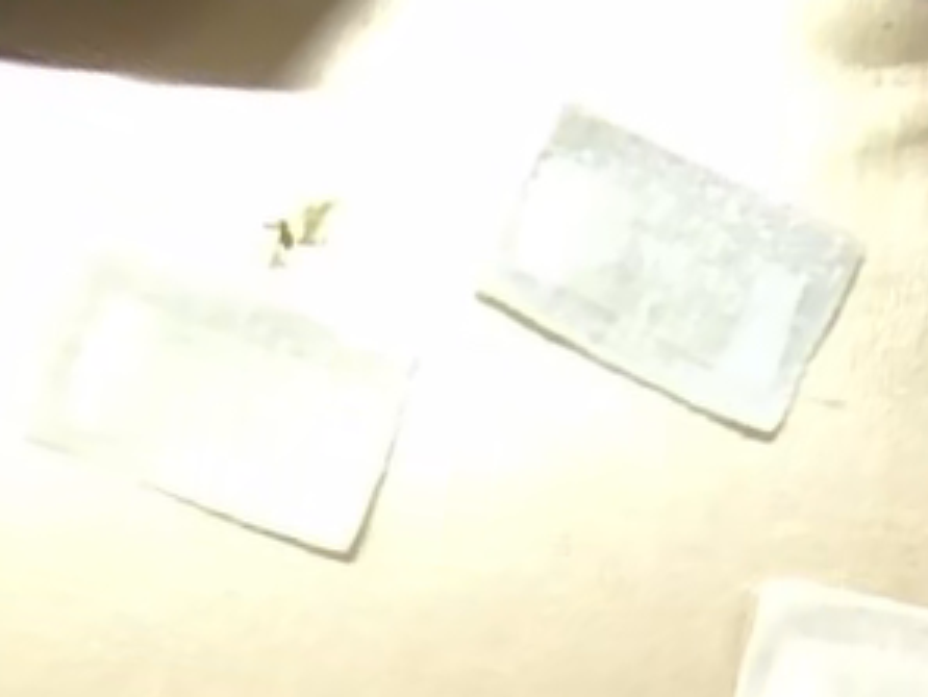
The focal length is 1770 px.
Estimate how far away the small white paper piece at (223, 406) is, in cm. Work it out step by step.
Edge pixels: (60, 323), (391, 452)
Real size ≈ 5.6 cm
Size in pixels = √((391 − 60)² + (452 − 323)²) = 355 px
Depth = focal length × real size ÷ size in pixels = 1770 × 5.6 ÷ 355 = 27.9 cm
